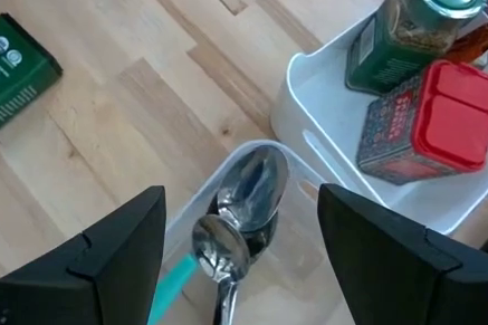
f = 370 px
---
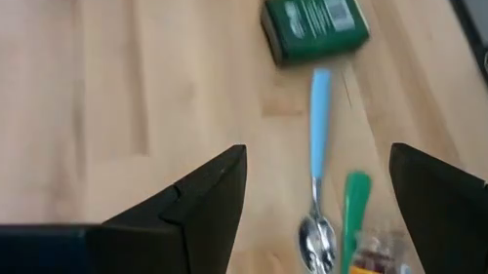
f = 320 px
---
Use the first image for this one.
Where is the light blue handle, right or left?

left

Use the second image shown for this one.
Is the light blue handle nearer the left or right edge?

right

